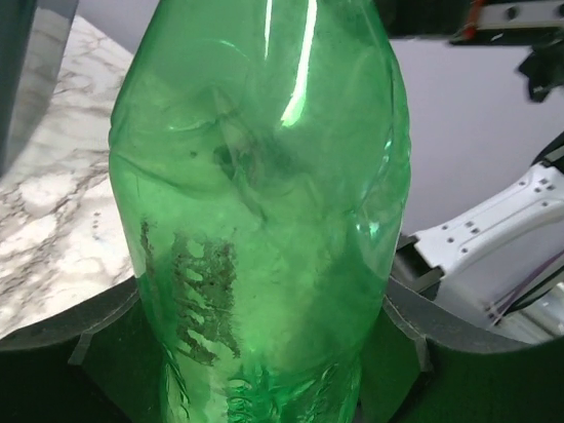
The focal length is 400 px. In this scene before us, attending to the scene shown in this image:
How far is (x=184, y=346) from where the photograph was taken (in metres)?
0.079

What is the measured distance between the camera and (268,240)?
7.0 centimetres

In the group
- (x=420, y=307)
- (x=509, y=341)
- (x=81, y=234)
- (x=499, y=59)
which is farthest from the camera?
(x=499, y=59)

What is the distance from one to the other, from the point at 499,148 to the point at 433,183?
0.122m

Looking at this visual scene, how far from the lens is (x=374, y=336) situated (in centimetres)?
10.1

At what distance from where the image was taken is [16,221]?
40.9 centimetres

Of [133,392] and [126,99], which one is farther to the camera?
[133,392]

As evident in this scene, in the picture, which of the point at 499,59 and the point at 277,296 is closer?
the point at 277,296

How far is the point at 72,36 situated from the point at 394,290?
2.682 ft

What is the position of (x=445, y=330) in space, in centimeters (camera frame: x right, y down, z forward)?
(3.1, 2.3, 7.6)

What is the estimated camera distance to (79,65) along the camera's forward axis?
0.671 meters

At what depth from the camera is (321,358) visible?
0.083m

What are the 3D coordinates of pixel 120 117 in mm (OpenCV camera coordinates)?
(-28, -17, 71)

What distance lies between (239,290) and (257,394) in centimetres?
2.5

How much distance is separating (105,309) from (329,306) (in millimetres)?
51

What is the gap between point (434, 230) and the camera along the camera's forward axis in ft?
1.497

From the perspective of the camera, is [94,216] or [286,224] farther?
[94,216]

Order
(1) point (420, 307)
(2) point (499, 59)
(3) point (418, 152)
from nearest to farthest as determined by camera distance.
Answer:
(1) point (420, 307) → (2) point (499, 59) → (3) point (418, 152)

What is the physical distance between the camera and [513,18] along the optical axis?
0.172 m

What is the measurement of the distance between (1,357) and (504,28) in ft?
0.685

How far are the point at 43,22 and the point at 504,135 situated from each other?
656 mm

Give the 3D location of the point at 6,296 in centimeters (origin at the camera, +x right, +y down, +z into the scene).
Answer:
(-24.2, 7.4, 35.2)

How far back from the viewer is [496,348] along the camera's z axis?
61mm
